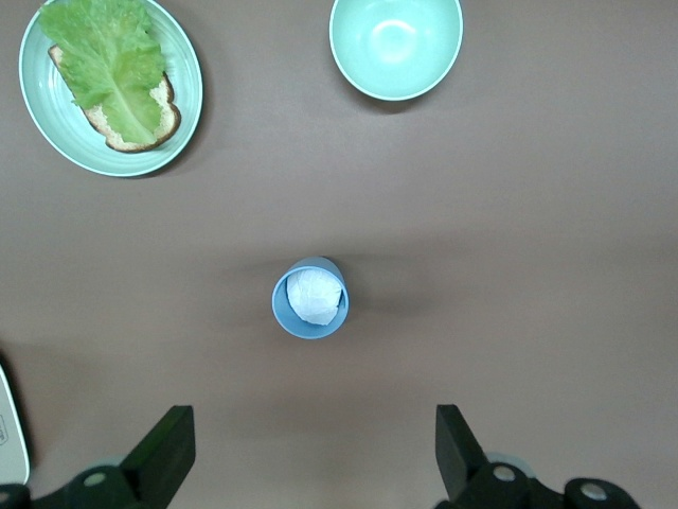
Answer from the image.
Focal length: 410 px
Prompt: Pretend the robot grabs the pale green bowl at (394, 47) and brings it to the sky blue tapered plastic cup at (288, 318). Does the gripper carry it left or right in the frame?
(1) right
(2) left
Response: (2)

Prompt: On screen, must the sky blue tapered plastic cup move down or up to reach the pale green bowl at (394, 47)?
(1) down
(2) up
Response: (2)

